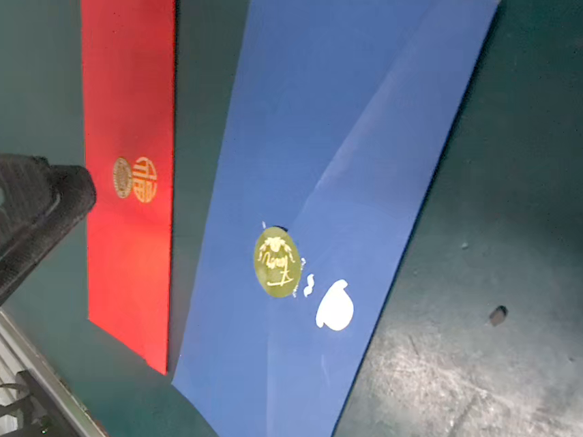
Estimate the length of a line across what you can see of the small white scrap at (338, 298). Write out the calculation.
Real size: about 2.0 cm
Edge pixels: (331, 328), (343, 280)
Size in the image = sqrt((343 - 331)^2 + (328 - 280)^2) = 49 px
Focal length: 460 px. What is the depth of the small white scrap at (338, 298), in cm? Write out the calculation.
Distance = focal length * real size / size in the image = 460 * 2.0 / 49 = 18.8 cm
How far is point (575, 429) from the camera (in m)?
0.134
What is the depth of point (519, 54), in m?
0.134
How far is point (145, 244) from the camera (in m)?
0.284
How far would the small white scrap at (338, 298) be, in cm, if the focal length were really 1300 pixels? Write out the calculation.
Distance = focal length * real size / size in the image = 1300 * 2.0 / 49 = 53.1 cm
